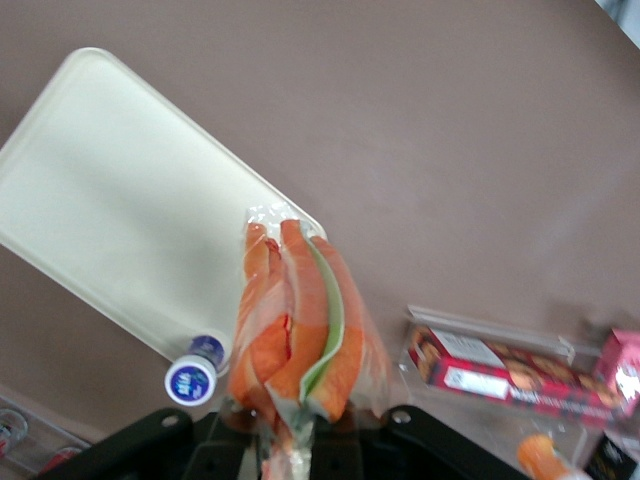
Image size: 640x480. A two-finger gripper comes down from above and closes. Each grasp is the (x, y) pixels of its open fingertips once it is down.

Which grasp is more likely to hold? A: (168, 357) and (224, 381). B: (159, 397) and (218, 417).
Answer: A

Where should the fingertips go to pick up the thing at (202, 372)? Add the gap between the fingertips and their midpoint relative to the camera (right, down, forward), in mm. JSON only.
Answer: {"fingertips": [[165, 361], [226, 380]], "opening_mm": 76, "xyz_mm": [-156, 159, 467]}

